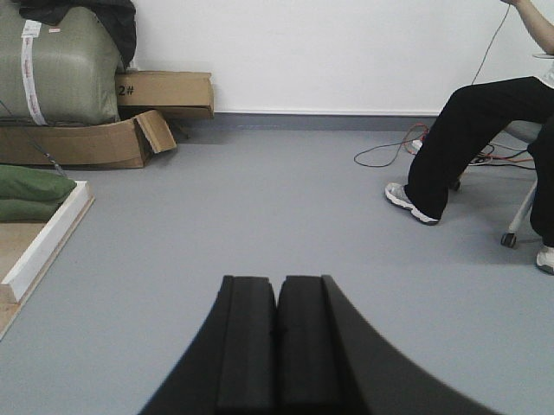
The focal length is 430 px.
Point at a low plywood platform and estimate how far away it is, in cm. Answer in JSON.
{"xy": [29, 245], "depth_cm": 147.4}
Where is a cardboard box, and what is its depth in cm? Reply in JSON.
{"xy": [179, 94], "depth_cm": 229.6}
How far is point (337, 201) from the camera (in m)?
1.97
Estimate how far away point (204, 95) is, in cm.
229.9
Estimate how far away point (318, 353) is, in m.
0.10
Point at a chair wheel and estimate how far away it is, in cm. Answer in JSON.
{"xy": [508, 238], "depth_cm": 168.8}
